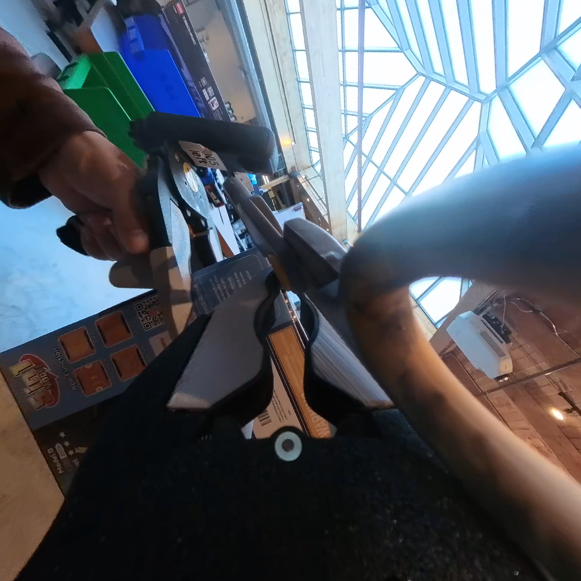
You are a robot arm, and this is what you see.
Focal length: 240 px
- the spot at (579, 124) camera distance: 123 in
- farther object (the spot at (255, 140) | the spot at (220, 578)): the spot at (255, 140)
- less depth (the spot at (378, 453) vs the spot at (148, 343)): the spot at (378, 453)
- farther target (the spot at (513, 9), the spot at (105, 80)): the spot at (513, 9)
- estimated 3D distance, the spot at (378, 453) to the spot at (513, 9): 244 in
